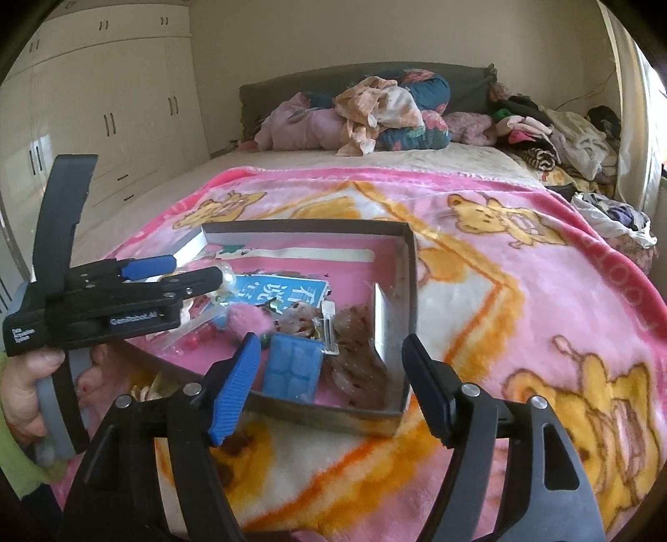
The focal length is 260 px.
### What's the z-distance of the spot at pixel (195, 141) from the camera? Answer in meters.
about 2.347 meters

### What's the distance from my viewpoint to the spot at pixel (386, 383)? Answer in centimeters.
about 14.7 centimeters

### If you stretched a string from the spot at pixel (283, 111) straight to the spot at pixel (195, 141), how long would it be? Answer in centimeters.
about 150.0 centimeters

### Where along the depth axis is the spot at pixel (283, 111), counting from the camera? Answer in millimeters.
about 1549 millimeters

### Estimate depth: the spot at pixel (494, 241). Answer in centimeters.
about 29.8 centimeters

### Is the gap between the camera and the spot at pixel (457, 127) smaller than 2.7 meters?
yep

